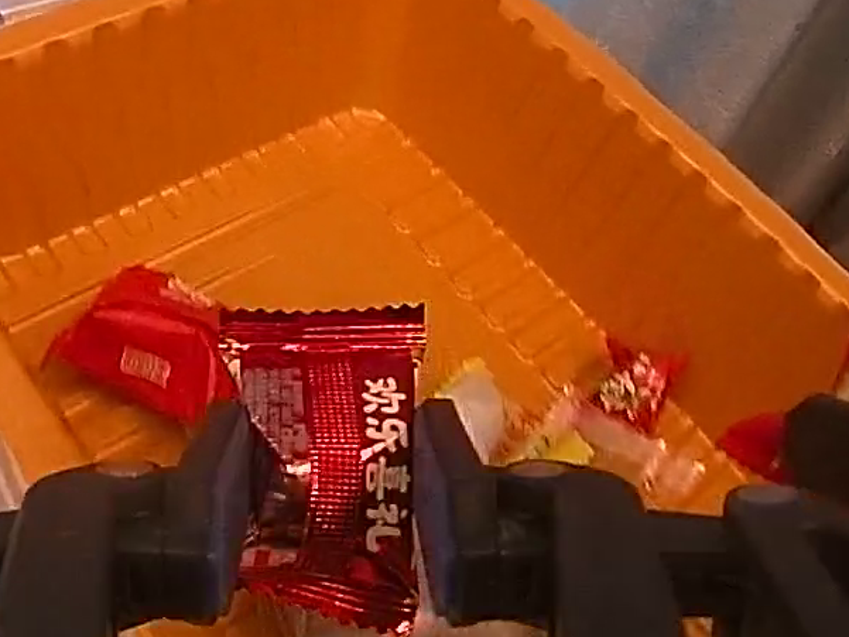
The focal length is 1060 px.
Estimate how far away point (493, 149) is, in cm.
35.2
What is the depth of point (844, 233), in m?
1.24
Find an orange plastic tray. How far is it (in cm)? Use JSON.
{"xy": [366, 9], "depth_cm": 36.1}
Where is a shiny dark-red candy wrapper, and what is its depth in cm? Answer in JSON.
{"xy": [338, 461], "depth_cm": 15.1}
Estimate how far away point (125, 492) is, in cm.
9.9
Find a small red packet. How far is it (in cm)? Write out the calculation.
Position in the image: (140, 355)
Opposite edges: (126, 401), (189, 289)
Span in pixels = √((189 − 126)² + (401 − 289)²) = 129 px
Real span ≈ 3.4 cm
Depth = focal length × real span ÷ span in pixels = 1060 × 3.4 ÷ 129 = 27.9 cm
